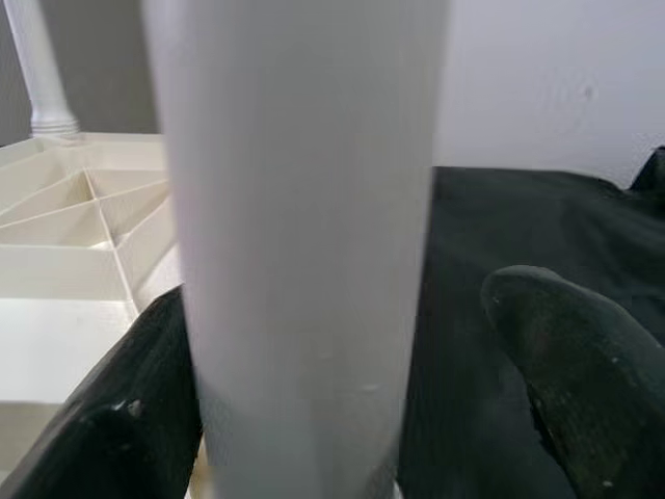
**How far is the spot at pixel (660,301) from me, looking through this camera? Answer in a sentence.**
The spot at pixel (660,301) has a depth from the camera of 25.3 centimeters.

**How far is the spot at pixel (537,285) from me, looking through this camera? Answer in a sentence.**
The spot at pixel (537,285) has a depth from the camera of 8.0 centimeters.

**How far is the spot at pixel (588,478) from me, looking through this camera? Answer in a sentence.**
The spot at pixel (588,478) has a depth from the camera of 6.4 centimeters.

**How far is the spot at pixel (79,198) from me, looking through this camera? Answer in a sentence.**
The spot at pixel (79,198) has a depth from the camera of 39.1 centimeters.

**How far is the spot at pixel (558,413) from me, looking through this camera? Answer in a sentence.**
The spot at pixel (558,413) has a depth from the camera of 7.0 centimeters.

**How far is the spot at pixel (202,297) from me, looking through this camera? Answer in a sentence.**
The spot at pixel (202,297) has a depth from the camera of 6.1 centimeters.

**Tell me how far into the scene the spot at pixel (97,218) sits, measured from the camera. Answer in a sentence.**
From the lens, the spot at pixel (97,218) is about 34.0 centimeters away.

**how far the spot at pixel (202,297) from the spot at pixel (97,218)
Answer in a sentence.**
The estimated distance from the spot at pixel (97,218) to the spot at pixel (202,297) is 33.0 centimeters.

